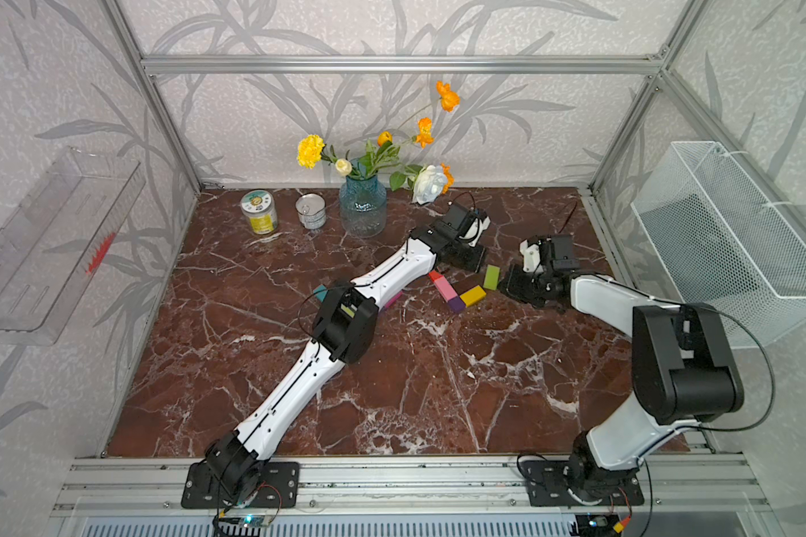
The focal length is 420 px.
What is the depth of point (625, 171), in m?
1.15
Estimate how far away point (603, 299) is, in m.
0.62
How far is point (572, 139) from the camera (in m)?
1.16
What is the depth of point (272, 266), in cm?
105.8
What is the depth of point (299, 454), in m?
0.79
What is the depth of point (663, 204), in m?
1.06
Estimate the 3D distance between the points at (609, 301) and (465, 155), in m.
0.67
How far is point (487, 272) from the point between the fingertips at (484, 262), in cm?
2.6
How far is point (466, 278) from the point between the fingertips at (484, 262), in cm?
6.0
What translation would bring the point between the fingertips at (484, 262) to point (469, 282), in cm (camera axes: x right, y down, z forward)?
-3.8, 5.0, -0.7
